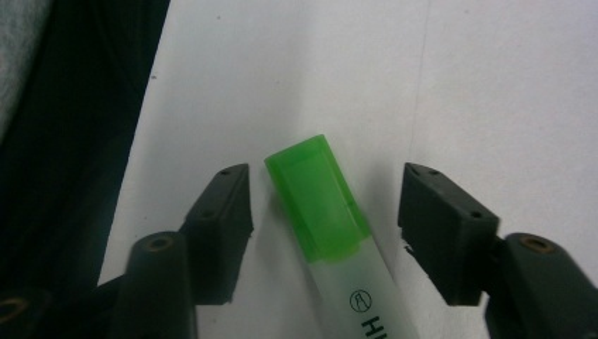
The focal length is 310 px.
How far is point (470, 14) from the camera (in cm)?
12.9
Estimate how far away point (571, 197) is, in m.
0.116
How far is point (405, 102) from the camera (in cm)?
12.3
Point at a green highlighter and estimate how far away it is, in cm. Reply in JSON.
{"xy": [347, 267], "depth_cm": 10.9}
